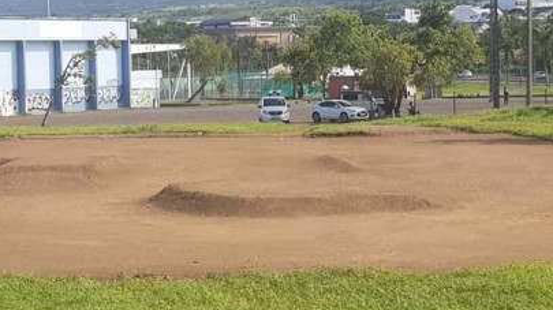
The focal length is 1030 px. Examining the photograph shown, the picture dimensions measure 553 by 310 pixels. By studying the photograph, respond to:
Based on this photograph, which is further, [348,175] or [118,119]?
[118,119]

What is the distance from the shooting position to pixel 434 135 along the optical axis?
32.9 metres

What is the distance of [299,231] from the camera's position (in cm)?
1566

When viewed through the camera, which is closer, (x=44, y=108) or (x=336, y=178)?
(x=336, y=178)

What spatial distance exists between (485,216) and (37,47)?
63880 mm

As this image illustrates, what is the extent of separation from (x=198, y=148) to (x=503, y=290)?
20019 millimetres

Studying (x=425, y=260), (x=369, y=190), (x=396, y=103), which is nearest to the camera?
(x=425, y=260)

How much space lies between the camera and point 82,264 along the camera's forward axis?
42.9ft

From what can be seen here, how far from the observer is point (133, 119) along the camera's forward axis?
196 ft

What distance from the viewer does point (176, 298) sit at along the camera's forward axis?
10304mm

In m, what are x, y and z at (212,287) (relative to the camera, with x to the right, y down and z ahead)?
(-0.67, 1.38, 10.79)

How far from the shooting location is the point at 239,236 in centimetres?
1522

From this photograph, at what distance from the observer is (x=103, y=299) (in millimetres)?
10265

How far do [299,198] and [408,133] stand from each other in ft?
52.6

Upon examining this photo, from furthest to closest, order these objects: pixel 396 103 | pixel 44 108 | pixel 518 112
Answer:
pixel 44 108 > pixel 396 103 > pixel 518 112

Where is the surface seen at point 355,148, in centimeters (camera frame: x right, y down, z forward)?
(223, -19, 2909)

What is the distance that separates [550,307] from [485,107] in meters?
55.2

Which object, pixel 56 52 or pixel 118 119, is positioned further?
pixel 56 52

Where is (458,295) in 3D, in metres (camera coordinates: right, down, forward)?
(1.77, 1.37, 10.16)

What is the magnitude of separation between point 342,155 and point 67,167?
7.18m

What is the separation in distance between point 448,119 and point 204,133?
33.7ft

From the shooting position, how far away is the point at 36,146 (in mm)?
30914

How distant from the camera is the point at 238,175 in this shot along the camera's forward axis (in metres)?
22.9
